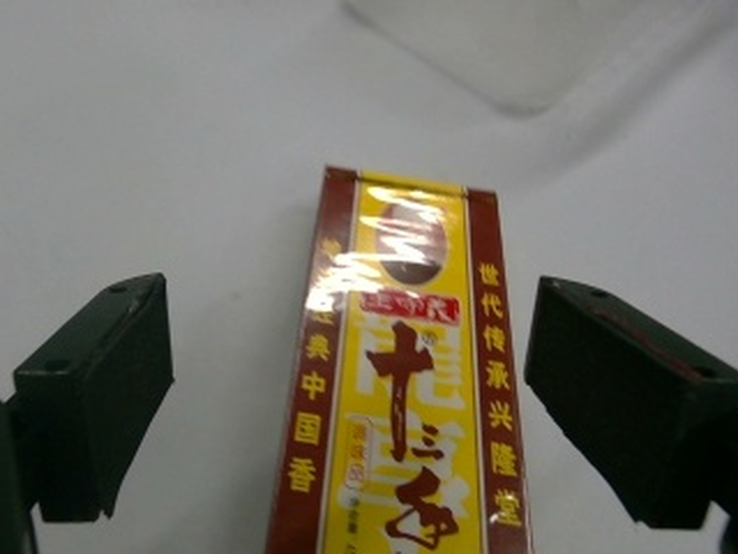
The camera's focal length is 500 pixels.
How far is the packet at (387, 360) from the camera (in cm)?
13.4
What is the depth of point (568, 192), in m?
0.206
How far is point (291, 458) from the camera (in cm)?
11.6
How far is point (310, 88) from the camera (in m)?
0.227
